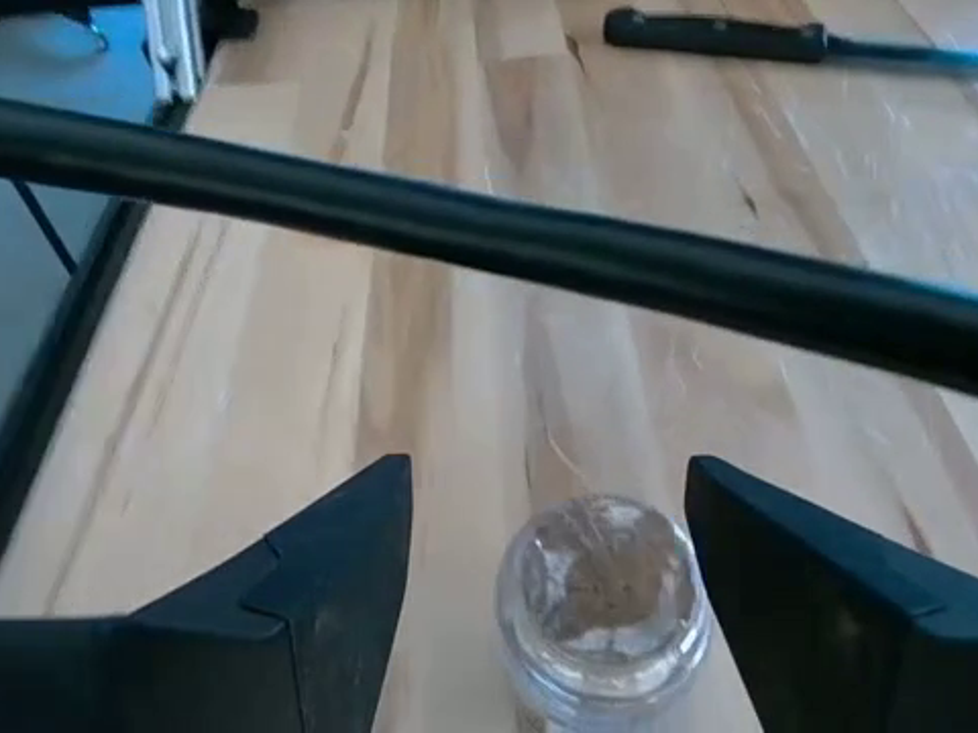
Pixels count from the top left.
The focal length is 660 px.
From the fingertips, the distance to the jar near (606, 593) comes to 21 millimetres.
